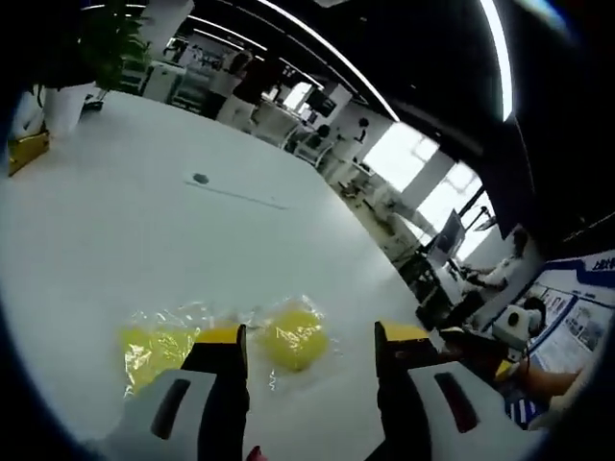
Q: Is pixel (209,170) nearer than 110cm to the camera or not? Yes or no?
A: yes
Q: depth from camera for pixel (337,383)
In centimeters, please. Reply in plain English.
A: From the viewpoint of this photo, pixel (337,383) is 23.6cm away.
Q: Of pixel (468,238) and pixel (378,214), which sits deeper in the scene? Reply in plain English.
A: From the camera's viewpoint, the farther of pixel (468,238) and pixel (378,214) is pixel (378,214).
Q: How far is pixel (378,214) away from pixel (468,238)? In centimeters, please. Reply in plain English.
A: A string stretched from pixel (378,214) to pixel (468,238) would measure 224.8cm.
Q: What's the distance from my viewpoint to pixel (369,325)? In centimeters, please. Reply in plain English.
A: From where the picture was taken, pixel (369,325) is about 39.0cm away.
Q: Work out which of pixel (366,100) and pixel (381,279) is closer to the camera. Reply in plain English.
A: Of pixel (366,100) and pixel (381,279), the camera is closer to pixel (381,279).
